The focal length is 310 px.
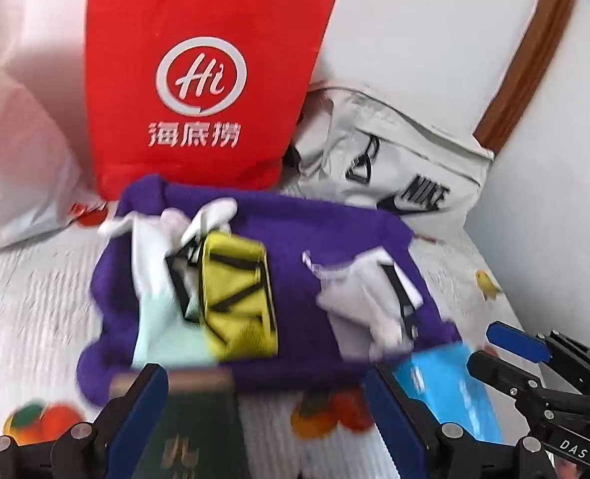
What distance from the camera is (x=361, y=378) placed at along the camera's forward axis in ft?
0.809

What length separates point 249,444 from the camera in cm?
19.2

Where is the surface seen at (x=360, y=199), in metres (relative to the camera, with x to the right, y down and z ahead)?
(0.086, -0.054, 0.399)

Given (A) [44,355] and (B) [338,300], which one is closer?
(A) [44,355]

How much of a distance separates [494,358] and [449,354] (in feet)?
0.314

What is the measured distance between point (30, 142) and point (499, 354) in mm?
614

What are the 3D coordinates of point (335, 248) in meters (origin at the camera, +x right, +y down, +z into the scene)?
(0.049, 0.010, 0.369)

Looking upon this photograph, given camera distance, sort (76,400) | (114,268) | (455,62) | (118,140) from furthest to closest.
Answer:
(455,62) > (118,140) > (114,268) > (76,400)

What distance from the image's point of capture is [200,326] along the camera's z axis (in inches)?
8.56

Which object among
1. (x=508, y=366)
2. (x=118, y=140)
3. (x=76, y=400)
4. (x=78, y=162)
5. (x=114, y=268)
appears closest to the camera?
(x=508, y=366)

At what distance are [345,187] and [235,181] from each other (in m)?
0.135

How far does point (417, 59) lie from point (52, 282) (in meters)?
0.601

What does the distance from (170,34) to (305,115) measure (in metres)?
0.211

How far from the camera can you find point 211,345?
215 mm

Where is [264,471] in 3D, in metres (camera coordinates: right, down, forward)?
(-0.020, 0.172, 0.180)

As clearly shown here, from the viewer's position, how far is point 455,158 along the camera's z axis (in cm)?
41.4

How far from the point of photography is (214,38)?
22.7cm

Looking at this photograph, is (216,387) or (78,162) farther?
(78,162)

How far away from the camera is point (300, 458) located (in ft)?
0.642

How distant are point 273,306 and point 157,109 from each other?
0.741 feet

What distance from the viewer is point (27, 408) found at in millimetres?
141

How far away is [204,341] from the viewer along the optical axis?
8.45 inches

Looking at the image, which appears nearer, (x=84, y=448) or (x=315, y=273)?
(x=84, y=448)
